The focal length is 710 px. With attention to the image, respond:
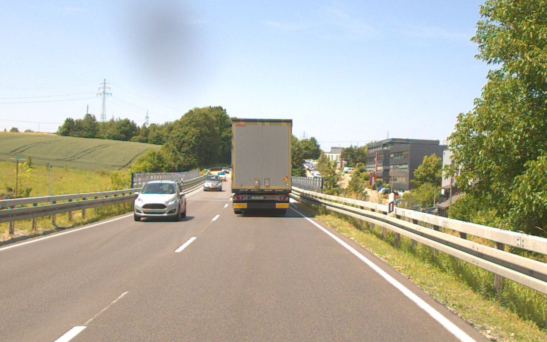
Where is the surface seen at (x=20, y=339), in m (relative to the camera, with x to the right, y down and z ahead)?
(-2.45, 1.56, 6.92)

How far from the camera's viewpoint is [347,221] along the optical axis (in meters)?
25.5

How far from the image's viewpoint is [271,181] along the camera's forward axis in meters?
29.4

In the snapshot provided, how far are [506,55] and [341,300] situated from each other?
500 inches

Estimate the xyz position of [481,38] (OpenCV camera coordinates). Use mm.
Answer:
(7265, -4412, 24638)

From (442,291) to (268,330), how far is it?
148 inches

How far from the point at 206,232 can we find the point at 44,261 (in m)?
7.61

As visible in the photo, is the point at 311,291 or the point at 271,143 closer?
the point at 311,291

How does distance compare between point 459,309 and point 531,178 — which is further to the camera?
point 531,178

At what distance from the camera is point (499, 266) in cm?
899

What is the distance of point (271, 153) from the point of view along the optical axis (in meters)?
29.3

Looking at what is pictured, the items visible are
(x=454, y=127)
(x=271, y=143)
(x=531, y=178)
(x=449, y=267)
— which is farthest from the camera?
(x=271, y=143)

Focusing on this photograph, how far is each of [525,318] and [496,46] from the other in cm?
1264

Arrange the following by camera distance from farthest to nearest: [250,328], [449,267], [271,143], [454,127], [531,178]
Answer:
[271,143] > [454,127] > [531,178] > [449,267] > [250,328]

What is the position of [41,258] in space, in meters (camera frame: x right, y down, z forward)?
(-4.59, 1.65, 14.12)

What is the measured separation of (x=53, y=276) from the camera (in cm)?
1134

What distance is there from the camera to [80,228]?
2257cm

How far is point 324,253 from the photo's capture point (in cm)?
1544

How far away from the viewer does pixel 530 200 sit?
18.4 meters

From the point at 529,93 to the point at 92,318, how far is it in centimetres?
1786

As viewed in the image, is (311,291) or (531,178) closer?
(311,291)

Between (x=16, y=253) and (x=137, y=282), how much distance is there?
222 inches

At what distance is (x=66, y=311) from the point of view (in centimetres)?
829
